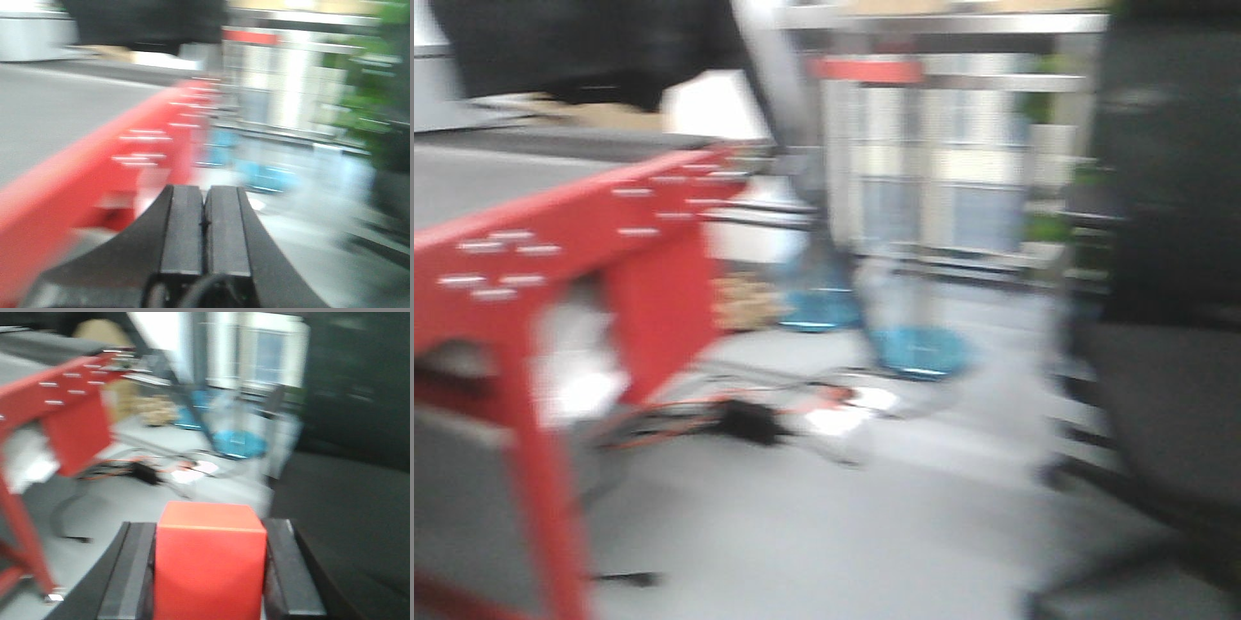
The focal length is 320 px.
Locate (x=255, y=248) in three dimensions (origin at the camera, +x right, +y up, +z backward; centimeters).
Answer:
(1.5, -2.8, -8.2)

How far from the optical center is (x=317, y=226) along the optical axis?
5.698 feet

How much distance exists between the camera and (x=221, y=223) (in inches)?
3.58

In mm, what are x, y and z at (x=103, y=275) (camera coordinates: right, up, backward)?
(-19, -27, -64)

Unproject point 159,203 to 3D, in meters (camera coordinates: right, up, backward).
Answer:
(-0.012, -0.021, -0.103)

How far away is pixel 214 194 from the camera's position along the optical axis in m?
0.106

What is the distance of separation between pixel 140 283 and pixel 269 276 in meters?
0.029

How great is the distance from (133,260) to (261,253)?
0.032 meters

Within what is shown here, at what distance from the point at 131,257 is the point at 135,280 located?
0.010 metres

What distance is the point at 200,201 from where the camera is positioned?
10.4cm

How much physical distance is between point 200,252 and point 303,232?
5.823 feet

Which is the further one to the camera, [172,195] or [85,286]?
[172,195]

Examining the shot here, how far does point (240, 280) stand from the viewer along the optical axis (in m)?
0.072

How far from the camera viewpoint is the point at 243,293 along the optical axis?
70 mm

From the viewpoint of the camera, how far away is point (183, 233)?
8.6 cm

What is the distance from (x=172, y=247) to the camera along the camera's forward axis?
0.079 metres

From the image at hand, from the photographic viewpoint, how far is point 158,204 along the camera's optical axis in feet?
0.337
